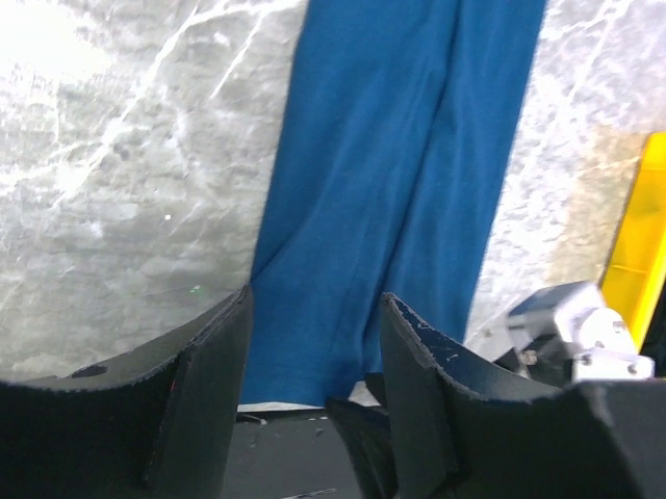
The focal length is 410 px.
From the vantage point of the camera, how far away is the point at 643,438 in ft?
0.10

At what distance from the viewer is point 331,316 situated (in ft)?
0.94

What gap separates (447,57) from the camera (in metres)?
0.30

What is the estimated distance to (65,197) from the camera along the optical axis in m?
0.19

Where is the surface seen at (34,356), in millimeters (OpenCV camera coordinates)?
(-147, 52, 200)

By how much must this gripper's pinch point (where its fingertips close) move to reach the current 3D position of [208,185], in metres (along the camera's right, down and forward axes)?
(-0.063, -0.055, 0.078)

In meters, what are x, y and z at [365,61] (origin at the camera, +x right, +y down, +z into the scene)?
(0.022, -0.121, 0.258)

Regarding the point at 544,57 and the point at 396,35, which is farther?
the point at 544,57

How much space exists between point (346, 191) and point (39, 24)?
17.6cm

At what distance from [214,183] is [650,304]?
0.50 m

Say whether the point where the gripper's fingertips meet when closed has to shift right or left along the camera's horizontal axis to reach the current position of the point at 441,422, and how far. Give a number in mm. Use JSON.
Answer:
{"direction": "right", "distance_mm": 24}

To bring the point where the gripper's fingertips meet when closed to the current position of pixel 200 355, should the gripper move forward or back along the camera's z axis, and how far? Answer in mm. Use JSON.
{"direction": "back", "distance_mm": 57}

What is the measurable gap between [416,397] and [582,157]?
17.52 inches

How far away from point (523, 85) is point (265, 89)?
24.0 cm

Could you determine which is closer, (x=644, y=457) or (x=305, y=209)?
(x=644, y=457)

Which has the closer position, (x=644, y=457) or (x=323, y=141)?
(x=644, y=457)

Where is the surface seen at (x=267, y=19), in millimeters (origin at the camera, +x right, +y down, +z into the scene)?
(-35, -130, 224)

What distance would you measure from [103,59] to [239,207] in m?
0.10

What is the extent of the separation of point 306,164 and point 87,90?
0.12m

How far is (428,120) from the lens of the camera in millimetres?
297

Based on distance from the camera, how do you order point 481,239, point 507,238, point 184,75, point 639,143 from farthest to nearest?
point 639,143 → point 507,238 → point 481,239 → point 184,75

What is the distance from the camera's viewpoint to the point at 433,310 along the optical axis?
343 millimetres

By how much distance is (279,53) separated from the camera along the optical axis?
232mm

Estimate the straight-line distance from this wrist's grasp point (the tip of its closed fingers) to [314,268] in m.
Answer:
0.12

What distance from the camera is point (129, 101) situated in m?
0.20

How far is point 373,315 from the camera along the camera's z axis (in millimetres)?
304

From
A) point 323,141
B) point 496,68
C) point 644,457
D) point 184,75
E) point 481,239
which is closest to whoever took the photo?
point 644,457
